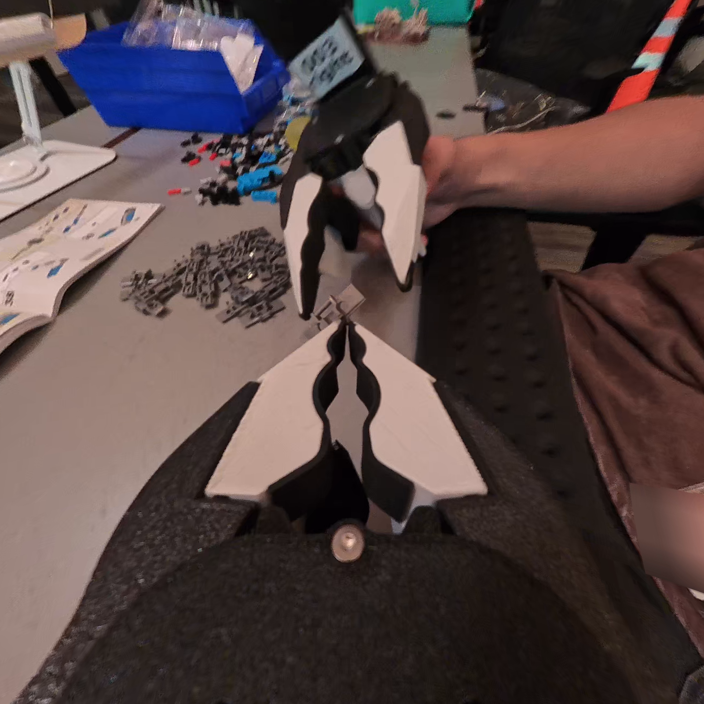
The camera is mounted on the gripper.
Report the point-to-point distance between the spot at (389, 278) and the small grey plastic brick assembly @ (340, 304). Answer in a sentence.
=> The segment joining the spot at (389, 278) and the small grey plastic brick assembly @ (340, 304) has a length of 13.4 cm.
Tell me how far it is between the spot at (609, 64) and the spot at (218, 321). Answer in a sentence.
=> From the spot at (609, 64) to the spot at (218, 321) it is 123.2 cm.
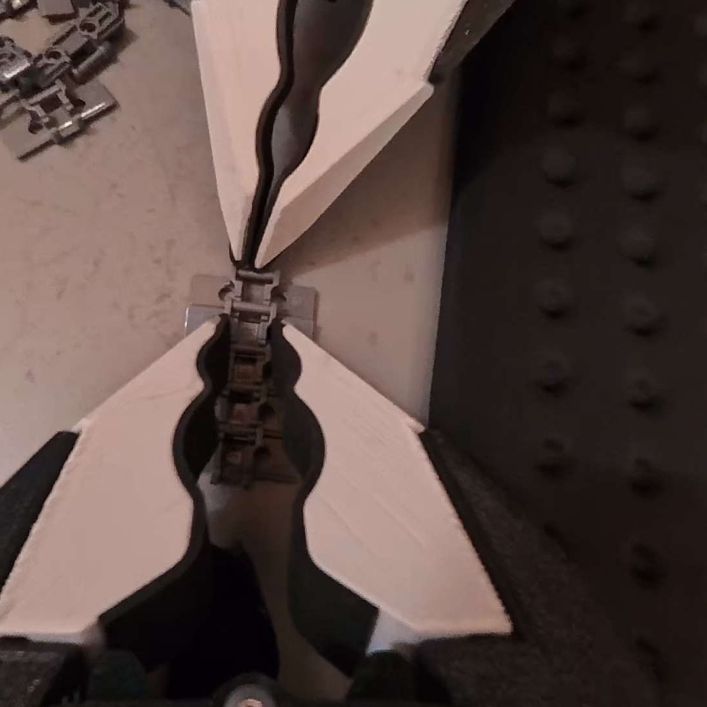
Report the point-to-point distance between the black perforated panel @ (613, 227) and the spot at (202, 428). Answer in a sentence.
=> The segment joining the black perforated panel @ (613, 227) and the spot at (202, 428) has a length of 13.5 cm.
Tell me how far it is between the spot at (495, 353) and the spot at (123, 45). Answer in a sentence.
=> From the spot at (495, 353) to the spot at (123, 45) it is 16.4 cm.
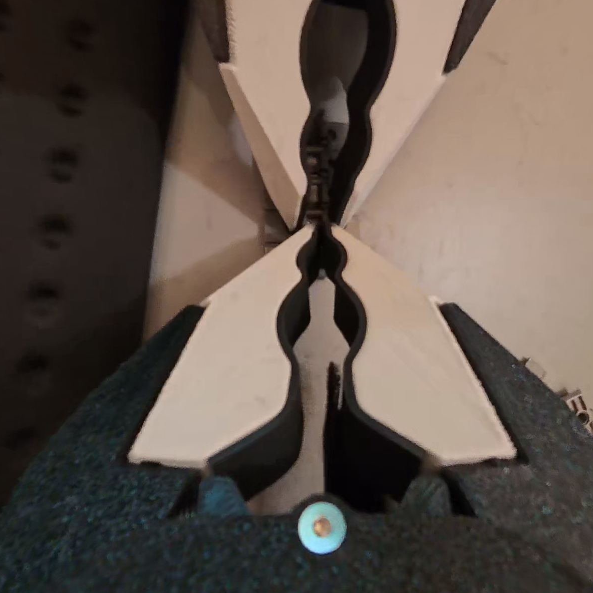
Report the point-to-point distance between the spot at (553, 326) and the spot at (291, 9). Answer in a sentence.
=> The segment joining the spot at (553, 326) and the spot at (291, 9) has a length of 16.8 cm.
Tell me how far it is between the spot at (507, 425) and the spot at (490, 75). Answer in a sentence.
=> From the spot at (507, 425) to the spot at (490, 75) it is 16.7 cm.
